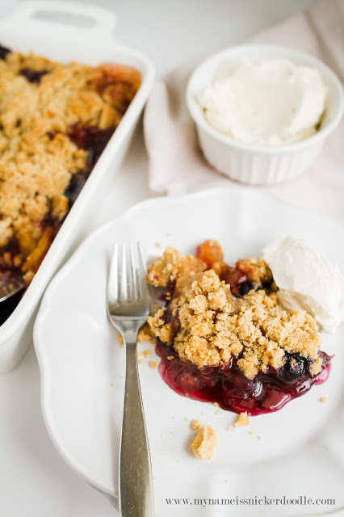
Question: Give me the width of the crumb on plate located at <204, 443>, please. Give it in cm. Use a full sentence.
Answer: Side to side, the width of the crumb on plate located at <204, 443> is about 1.3 cm.

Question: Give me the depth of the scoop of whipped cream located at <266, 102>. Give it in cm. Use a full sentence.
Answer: Relative to the camera, the scoop of whipped cream located at <266, 102> sits at a depth of 52.9 cm.

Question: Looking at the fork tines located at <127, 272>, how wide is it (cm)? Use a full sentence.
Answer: The span of the fork tines located at <127, 272> from edge to edge is 2.1 cm.

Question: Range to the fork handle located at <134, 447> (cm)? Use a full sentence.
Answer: The camera sees the fork handle located at <134, 447> at a depth of 39.6 cm.

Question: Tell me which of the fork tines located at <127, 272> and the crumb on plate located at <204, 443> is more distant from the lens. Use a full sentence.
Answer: Checking the fork tines located at <127, 272> against the crumb on plate located at <204, 443>, the farther from the camera turns out to be the fork tines.

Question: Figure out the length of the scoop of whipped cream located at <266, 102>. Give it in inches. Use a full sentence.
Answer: The true length of the scoop of whipped cream located at <266, 102>, not its pixel size, is 3.4 in.

